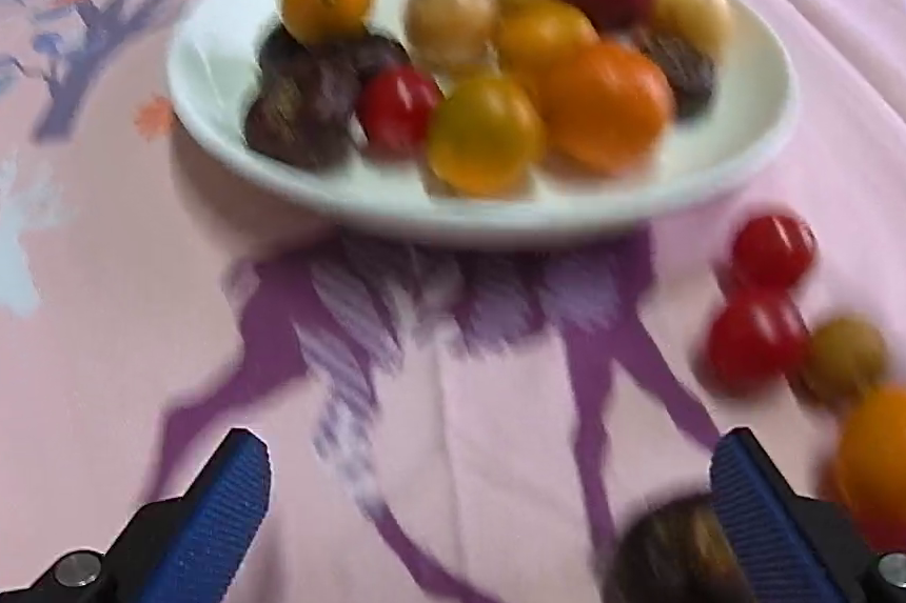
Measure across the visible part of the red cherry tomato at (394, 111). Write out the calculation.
Physical size ≈ 3.2 cm
Edge pixels: (377, 154), (413, 68)
Apparent size = sqrt((413 - 377)^2 + (154 - 68)^2) = 93 px
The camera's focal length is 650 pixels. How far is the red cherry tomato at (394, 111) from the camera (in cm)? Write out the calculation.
Depth = focal length * physical size / apparent size = 650 * 3.2 / 93 = 22.4 cm
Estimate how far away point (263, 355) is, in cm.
17.7
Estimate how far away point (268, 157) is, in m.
0.207
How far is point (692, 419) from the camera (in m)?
0.170
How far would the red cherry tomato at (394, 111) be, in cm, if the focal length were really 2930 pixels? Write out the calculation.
Depth = focal length * physical size / apparent size = 2930 * 3.2 / 93 = 100.8 cm
